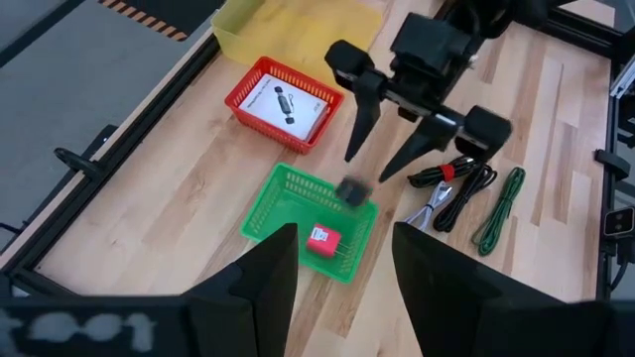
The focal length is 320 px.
Estimate how far from the lens pixel [491, 115] is. [mm] Roughly is fine.
Answer: Roughly 272 mm.
Determine whether pixel [573, 42] is located at a distance greater than 300 mm from the camera.
Answer: Yes.
How far back from the lens is pixel [56, 31], in mm? Roughly is fine.
Answer: Roughly 1553 mm.
More than 250 mm between the camera and pixel [189, 104]?
Answer: Yes.
I need the depth offset of pixel [319, 256] relative to pixel [270, 310], please. [mm] Roughly is fine.
Answer: Roughly 382 mm.
